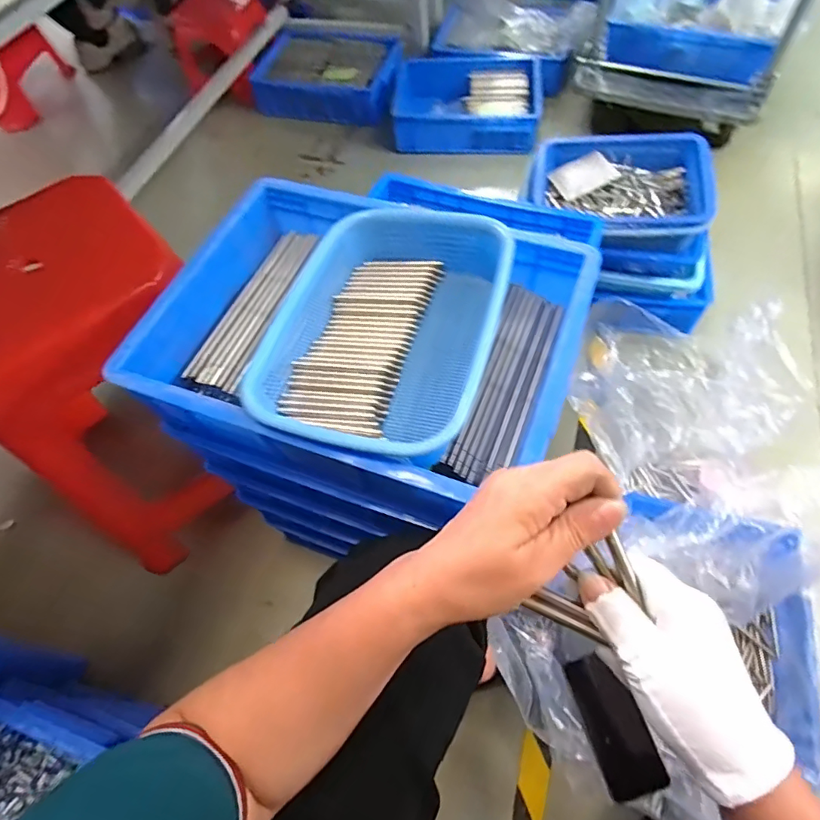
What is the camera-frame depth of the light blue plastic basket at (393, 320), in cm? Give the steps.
Edges: (417, 208), (339, 447)
True size across the line of sight ≈ 25.5 cm
Size in the image = √((417 − 339)² + (447 − 208)²) = 251 px
Focal length ≈ 500 px
Distance from the camera = focal length × true size ÷ size in the image = 500 × 25.5 ÷ 251 = 50.8 cm
